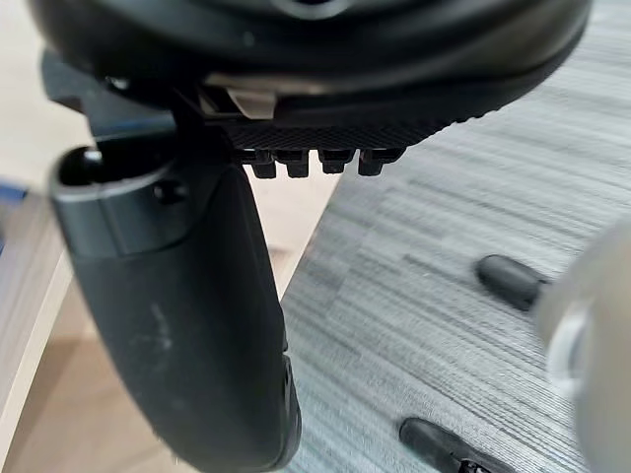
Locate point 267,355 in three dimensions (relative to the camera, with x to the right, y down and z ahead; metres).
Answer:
(-0.012, 0.026, 0.068)

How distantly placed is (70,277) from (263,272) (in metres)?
0.342

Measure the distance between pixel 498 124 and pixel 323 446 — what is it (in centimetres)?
72.6

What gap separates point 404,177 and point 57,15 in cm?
63.0

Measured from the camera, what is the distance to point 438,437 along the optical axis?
1.674 ft

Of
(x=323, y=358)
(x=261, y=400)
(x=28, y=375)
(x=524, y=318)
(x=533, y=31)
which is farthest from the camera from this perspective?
(x=323, y=358)

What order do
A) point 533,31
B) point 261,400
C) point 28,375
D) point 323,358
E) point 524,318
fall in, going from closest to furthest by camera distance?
point 533,31, point 261,400, point 28,375, point 524,318, point 323,358

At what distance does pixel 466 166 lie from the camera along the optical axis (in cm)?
57.8

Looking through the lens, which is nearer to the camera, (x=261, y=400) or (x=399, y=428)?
(x=261, y=400)

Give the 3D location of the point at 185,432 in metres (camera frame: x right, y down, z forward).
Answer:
(-0.029, 0.041, 0.063)

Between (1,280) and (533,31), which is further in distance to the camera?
(1,280)

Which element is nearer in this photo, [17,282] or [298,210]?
[17,282]

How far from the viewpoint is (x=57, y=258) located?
0.288 meters

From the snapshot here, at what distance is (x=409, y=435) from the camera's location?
1.745 ft

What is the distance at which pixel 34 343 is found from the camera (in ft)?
0.991

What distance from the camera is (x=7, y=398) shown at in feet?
0.971

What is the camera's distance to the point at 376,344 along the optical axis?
0.597 metres

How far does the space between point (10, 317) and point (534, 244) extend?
74.1cm

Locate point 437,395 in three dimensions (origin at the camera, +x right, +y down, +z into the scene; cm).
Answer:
(21.2, 28.3, 53.9)

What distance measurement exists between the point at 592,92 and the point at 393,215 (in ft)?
1.314

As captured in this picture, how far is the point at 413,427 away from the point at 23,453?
0.608 meters

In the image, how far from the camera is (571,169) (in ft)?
1.671

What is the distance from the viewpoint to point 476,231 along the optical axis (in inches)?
21.86
